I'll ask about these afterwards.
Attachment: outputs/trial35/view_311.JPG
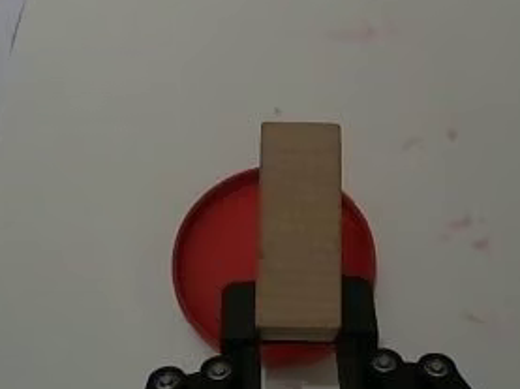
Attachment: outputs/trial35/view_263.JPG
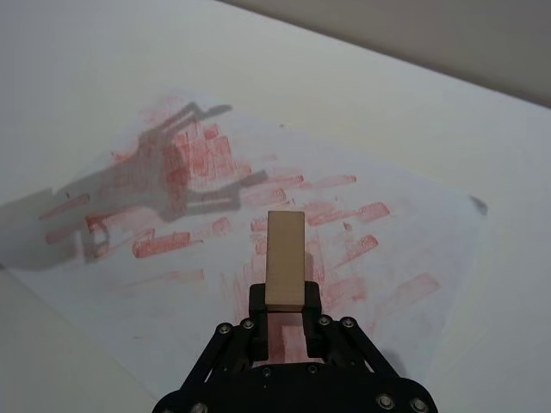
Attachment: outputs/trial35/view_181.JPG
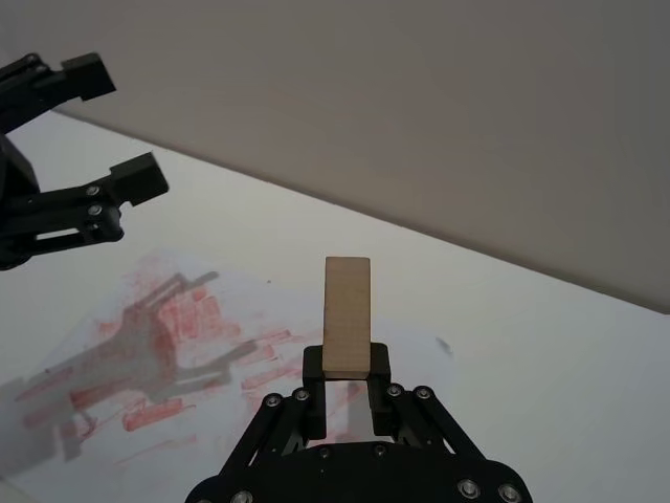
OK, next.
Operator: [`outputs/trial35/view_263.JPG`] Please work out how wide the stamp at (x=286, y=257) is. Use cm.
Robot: About 1.9 cm.
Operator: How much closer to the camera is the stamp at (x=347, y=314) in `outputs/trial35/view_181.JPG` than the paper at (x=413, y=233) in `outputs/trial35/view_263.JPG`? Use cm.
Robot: 5.5 cm.
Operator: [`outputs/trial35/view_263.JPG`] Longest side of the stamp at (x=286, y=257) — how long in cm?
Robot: About 4.9 cm.
